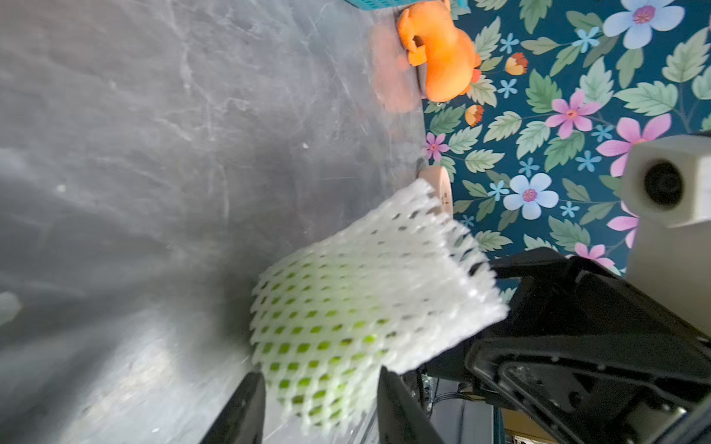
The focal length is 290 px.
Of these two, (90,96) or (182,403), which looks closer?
(90,96)

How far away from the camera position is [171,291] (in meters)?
0.115

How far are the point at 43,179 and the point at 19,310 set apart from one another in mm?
38

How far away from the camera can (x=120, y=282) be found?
0.098 m

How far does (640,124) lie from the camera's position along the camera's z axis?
551mm

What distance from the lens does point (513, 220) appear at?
2.192 feet

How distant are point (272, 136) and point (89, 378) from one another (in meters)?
0.143

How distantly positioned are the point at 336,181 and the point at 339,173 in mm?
11

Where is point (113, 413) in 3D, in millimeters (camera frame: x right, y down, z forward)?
(-86, 64, 93)

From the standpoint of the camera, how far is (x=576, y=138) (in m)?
0.590

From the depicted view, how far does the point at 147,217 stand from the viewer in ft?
0.356

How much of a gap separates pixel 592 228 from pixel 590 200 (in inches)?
2.07

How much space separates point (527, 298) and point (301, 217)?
15.5 centimetres

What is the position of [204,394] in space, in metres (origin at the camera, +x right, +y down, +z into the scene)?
(-0.070, 0.075, 0.125)

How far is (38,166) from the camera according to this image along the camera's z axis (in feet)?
0.262

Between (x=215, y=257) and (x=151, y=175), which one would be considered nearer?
(x=151, y=175)

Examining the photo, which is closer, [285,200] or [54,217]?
[54,217]

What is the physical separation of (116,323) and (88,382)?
19 millimetres

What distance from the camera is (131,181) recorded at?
0.104 metres

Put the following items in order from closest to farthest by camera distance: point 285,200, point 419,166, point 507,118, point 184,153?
1. point 184,153
2. point 285,200
3. point 419,166
4. point 507,118

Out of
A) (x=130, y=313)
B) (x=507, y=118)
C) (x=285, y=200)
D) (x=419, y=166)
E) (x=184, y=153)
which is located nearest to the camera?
(x=130, y=313)

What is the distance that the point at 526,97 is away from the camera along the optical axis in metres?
0.603

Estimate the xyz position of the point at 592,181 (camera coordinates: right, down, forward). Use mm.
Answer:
(446, -72, 598)
